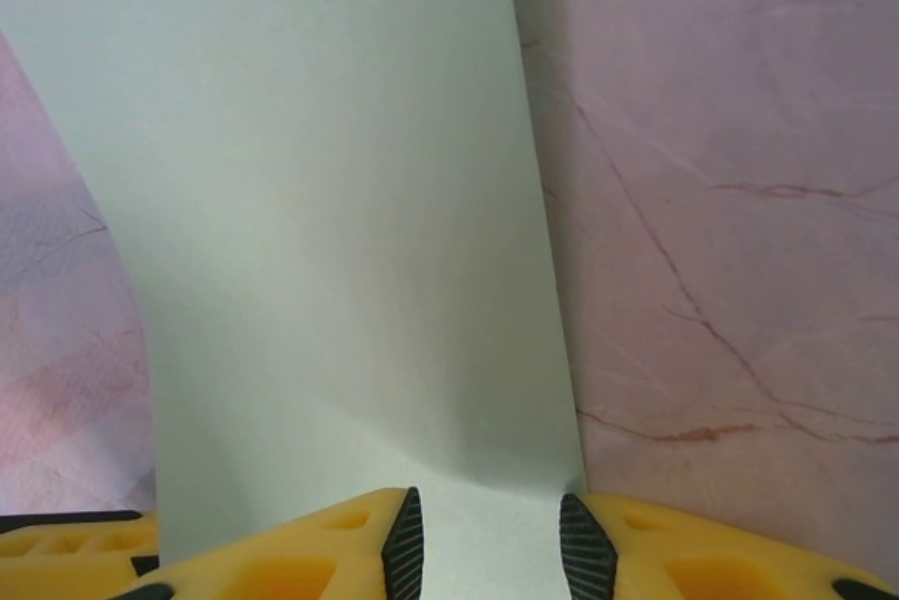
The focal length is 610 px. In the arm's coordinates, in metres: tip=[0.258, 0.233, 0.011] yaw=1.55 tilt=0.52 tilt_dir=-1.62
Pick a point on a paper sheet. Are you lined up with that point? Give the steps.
Paper sheet: at (284, 95)
Spot straight below the gripper: (510, 503)
Error right in the picture ≈ -0.035 m
Error up in the picture ≈ 0.060 m
Picture right, in the arm's axes = (cos(yaw), sin(yaw)) = (cos(1.55), sin(1.55)) = (0.021, 1.000)
Picture up, in the arm's axes = (-sin(yaw), cos(yaw)) = (-1.000, 0.021)
Move = error right × picture right + error up × picture up = -0.035 × (0.021, 1.000) + 0.060 × (-1.000, 0.021) = (-0.061, -0.034) m
Target = tip + move = (0.258, 0.233) + (-0.061, -0.034) = (0.197, 0.199) m
Length of the move = √((-0.061)² + (-0.034)²) = 0.070 m
Lined up (within 0.02 m)? 0.070 ≥ 0.02, so no
